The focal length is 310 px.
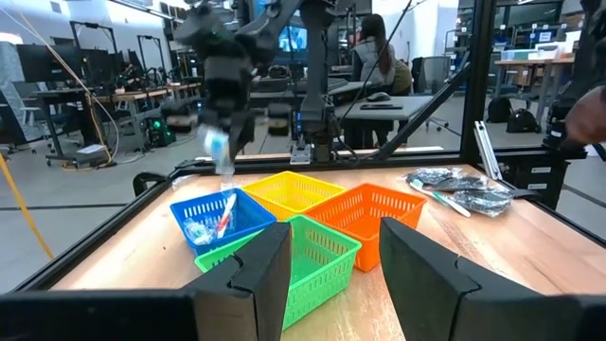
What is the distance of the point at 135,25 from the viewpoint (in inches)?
158.15

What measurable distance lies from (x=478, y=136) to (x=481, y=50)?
193 mm

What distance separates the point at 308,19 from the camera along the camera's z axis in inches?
26.14

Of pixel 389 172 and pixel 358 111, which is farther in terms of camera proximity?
pixel 358 111

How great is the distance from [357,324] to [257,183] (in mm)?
322

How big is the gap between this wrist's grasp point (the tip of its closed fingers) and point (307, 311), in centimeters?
24.6

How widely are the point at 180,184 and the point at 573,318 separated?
2.529 ft

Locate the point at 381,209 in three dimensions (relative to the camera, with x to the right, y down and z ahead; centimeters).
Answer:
(12.2, 5.8, 49.6)

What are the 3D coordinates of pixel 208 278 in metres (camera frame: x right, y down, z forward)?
(-0.020, 0.022, 0.063)

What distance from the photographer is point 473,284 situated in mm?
61

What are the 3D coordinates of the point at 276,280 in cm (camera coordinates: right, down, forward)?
(-0.7, 2.7, 7.7)

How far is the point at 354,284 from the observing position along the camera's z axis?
14.40 inches

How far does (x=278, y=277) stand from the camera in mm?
80

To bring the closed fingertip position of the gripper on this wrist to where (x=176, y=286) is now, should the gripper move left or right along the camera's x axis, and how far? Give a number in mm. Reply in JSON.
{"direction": "left", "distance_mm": 171}

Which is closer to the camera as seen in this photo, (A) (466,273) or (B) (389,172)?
(A) (466,273)

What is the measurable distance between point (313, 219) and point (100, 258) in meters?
0.32

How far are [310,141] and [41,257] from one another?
6.219ft

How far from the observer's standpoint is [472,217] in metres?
0.50

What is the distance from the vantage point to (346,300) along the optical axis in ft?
1.12

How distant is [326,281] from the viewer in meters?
0.33

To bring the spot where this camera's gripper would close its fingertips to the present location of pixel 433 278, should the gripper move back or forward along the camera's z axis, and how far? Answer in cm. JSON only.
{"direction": "back", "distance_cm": 4.0}

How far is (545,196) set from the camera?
0.78 meters

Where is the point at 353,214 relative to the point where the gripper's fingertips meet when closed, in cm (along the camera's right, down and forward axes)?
(6.9, 4.7, 39.4)

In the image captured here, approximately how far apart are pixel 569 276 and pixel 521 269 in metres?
0.05

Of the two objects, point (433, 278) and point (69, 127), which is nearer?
point (433, 278)

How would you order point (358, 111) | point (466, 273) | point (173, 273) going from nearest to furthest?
1. point (466, 273)
2. point (173, 273)
3. point (358, 111)

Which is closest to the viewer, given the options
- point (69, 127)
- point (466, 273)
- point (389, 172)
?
point (466, 273)
